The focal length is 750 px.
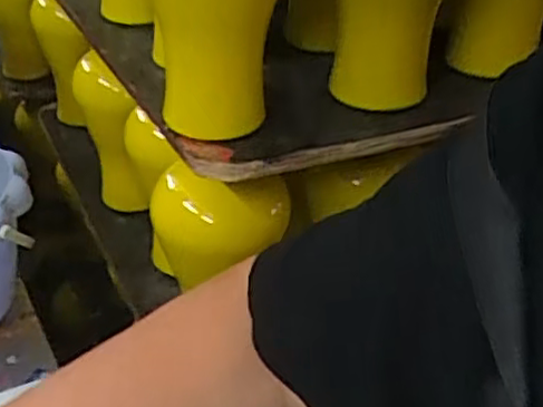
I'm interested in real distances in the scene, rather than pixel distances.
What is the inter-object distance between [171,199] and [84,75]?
25.5 centimetres

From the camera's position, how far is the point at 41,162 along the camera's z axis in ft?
3.918

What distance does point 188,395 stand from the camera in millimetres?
364

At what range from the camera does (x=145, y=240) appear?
2.592 feet

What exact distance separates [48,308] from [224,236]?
0.625m

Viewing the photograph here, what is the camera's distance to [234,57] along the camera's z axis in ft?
1.772

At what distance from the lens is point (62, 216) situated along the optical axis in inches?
51.35

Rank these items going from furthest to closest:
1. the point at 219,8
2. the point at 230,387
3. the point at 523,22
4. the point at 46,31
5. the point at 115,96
the point at 46,31 > the point at 115,96 > the point at 523,22 > the point at 219,8 > the point at 230,387

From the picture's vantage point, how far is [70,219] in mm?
1296

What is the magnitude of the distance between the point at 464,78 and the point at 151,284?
0.349m

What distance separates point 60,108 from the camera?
39.58 inches

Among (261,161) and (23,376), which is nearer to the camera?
(261,161)

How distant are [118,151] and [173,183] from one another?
0.850ft

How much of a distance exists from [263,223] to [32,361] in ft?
0.640

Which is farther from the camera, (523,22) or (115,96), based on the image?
(115,96)

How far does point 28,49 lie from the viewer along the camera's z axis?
1.137 meters

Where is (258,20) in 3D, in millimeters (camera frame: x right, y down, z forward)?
(-9, -118, 488)

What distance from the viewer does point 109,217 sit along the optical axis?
836 millimetres

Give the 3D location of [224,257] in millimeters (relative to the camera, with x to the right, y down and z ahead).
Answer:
(-35, 40, 558)

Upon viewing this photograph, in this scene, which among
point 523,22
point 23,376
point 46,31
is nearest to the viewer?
point 23,376

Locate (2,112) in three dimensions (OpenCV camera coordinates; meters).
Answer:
(-0.412, -0.141, 1.127)

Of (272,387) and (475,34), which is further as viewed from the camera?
(475,34)

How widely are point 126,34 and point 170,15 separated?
0.876 ft
